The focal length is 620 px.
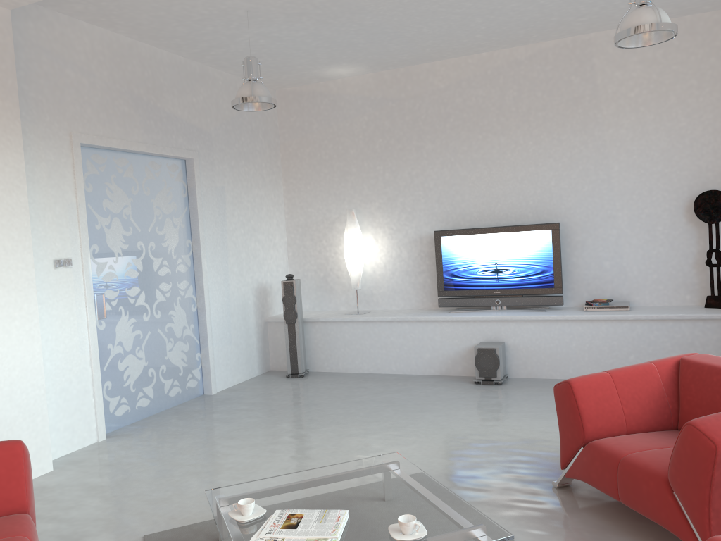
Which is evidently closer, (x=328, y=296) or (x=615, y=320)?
(x=615, y=320)

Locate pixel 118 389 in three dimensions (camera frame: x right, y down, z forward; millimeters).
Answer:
(-2145, 1058, 5537)

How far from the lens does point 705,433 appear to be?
257cm

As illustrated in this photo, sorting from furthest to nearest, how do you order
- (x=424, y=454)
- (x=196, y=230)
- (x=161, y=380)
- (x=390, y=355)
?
(x=390, y=355) > (x=196, y=230) > (x=161, y=380) > (x=424, y=454)

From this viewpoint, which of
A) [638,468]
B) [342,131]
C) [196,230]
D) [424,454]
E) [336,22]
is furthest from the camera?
[342,131]

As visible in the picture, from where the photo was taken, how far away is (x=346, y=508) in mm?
2913

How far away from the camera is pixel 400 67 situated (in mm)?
7300

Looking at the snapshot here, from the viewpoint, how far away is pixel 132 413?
5.67 meters

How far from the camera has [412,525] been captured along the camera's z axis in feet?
8.47

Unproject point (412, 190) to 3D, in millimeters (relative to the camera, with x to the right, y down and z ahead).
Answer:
(620, -944, 7375)

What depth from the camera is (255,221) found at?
747cm

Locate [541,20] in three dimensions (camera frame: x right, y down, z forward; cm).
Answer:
(173, -239, 597)

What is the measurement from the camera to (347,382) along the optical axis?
22.0 ft

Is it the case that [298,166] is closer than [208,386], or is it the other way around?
[208,386]

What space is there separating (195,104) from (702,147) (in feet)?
16.8

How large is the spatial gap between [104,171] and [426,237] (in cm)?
358

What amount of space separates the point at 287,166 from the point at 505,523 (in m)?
5.71

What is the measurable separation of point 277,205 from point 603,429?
5.42 metres

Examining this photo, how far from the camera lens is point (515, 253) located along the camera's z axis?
6711 millimetres

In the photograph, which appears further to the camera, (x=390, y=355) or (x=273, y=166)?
(x=273, y=166)

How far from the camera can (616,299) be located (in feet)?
21.5

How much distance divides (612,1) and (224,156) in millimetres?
4168

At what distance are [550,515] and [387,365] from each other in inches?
148
